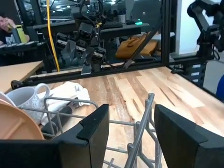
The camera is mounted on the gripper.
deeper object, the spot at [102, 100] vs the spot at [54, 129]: the spot at [102, 100]
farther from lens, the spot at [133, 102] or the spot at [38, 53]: the spot at [38, 53]
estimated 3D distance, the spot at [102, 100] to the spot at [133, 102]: 113 mm
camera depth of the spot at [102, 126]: 80 mm
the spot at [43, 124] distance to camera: 433 mm
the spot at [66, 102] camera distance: 467 mm
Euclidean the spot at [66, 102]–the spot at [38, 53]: 1838 mm
